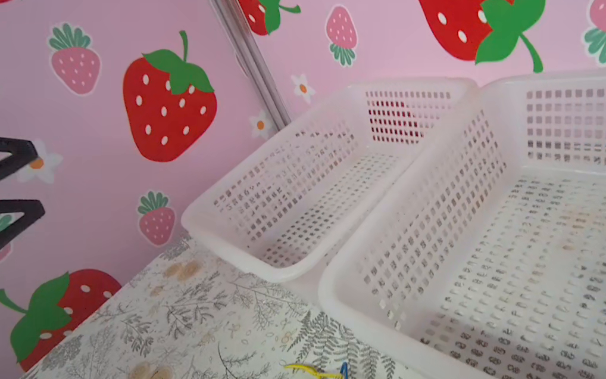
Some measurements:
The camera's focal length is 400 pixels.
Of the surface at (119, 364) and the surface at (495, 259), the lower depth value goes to the surface at (495, 259).
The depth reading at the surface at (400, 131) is 61.7 cm.
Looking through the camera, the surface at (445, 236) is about 40.2 cm away.
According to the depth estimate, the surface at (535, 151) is 44.6 cm from the camera.
